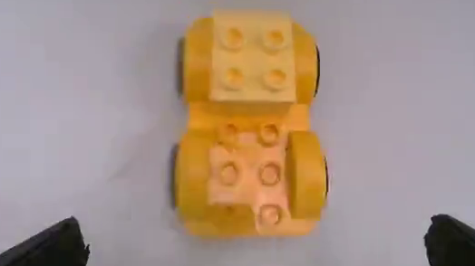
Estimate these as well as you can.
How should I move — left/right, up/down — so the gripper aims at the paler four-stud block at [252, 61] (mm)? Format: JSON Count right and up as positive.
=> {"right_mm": -2, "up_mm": 26}
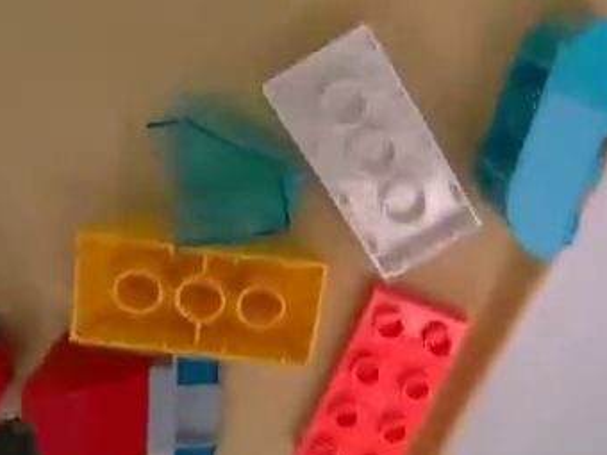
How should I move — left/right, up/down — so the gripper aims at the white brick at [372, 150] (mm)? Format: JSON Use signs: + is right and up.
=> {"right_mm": -2, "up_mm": 3}
